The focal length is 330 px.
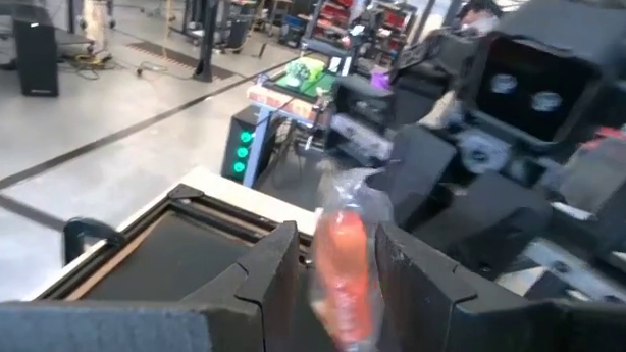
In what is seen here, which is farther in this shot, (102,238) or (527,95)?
(102,238)

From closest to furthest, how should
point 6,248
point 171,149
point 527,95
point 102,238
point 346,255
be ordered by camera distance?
1. point 346,255
2. point 527,95
3. point 102,238
4. point 6,248
5. point 171,149

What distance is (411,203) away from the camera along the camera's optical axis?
5.65 inches

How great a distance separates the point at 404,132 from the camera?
0.158 m

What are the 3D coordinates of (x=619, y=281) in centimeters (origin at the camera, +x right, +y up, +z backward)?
(12.3, -4.2, -13.2)

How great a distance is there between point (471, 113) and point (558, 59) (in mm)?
38

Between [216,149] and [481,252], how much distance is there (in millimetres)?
2777

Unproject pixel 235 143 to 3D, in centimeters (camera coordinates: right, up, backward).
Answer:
(-53.1, 22.2, -225.0)

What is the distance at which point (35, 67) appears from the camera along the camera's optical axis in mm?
2577

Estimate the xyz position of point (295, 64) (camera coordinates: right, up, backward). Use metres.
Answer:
(-0.100, 0.623, -1.860)

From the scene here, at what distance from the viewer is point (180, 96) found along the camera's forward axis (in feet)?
11.530

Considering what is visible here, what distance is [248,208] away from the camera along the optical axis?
0.744 meters

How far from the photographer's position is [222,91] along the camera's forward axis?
4.051 m

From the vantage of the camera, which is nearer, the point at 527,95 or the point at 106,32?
the point at 527,95

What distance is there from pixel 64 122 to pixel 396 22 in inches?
119.41

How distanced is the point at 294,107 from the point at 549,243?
1.547 m

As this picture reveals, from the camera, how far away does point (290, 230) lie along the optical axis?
0.094 m

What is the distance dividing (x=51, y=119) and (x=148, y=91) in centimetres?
108.3

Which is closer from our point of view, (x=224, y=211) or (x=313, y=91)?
(x=224, y=211)

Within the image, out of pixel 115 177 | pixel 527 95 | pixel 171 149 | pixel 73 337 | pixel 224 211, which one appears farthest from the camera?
pixel 171 149

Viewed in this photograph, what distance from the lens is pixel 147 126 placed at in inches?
108.55

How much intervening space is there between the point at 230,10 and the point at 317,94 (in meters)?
4.198

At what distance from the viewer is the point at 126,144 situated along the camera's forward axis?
8.012 feet
